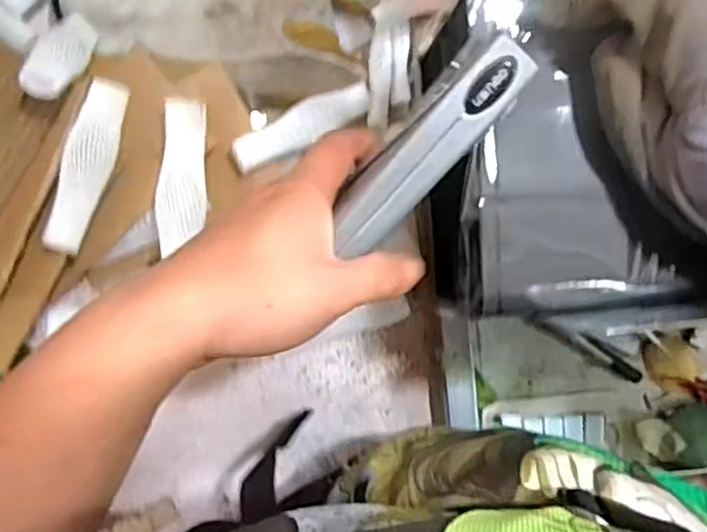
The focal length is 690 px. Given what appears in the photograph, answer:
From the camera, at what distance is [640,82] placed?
265 mm

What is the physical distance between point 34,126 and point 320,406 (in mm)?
235

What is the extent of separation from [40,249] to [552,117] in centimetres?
27.4

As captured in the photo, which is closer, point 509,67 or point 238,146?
point 509,67

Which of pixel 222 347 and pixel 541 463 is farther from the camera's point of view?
pixel 541 463

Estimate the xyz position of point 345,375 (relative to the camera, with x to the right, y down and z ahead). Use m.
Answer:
(-0.005, 0.070, 0.442)

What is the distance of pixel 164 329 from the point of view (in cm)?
24.0

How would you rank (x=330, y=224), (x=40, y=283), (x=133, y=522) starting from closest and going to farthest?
(x=330, y=224) < (x=40, y=283) < (x=133, y=522)

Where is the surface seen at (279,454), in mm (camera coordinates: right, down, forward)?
(-47, 119, 437)

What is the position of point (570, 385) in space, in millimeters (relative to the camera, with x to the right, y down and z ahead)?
(142, 78, 449)

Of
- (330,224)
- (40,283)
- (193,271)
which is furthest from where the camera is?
(40,283)

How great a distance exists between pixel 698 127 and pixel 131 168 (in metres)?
0.30

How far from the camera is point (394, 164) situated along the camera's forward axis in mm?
271

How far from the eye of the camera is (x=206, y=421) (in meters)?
0.44

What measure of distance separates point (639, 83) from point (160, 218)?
25.0cm

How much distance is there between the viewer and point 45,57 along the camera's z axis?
0.35 meters

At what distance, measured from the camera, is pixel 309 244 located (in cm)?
26.7

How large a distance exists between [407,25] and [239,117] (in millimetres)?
118

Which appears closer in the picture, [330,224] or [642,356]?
[330,224]

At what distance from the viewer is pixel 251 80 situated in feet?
1.32

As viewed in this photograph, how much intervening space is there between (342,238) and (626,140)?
0.390 feet

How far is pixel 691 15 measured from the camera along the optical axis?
242 mm

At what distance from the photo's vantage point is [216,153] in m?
0.39
